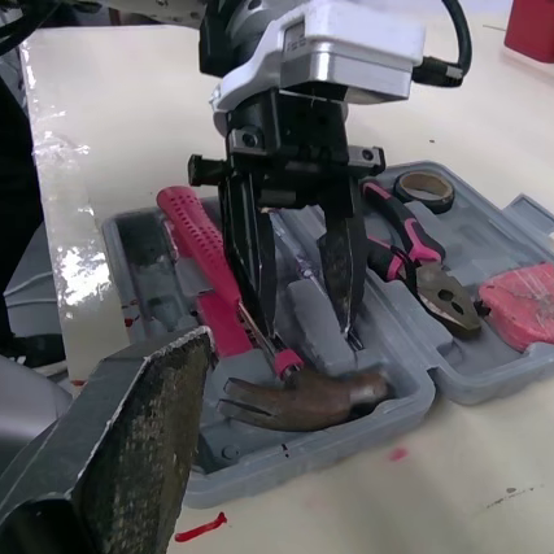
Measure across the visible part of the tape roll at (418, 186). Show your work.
Actual span: about 4.3 cm
Edge pixels: (396, 178), (453, 199)
Span in the image = sqrt((453 - 396)^2 + (199 - 178)^2) = 61 px
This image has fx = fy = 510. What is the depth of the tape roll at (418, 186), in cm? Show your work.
Distance from the camera = focal length * actual span / span in the image = 510 * 4.3 / 61 = 36.0 cm
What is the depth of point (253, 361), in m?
0.234
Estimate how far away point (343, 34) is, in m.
0.164
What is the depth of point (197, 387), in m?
0.093
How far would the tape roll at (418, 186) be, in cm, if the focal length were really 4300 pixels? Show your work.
Distance from the camera = focal length * actual span / span in the image = 4300 * 4.3 / 61 = 303.1 cm
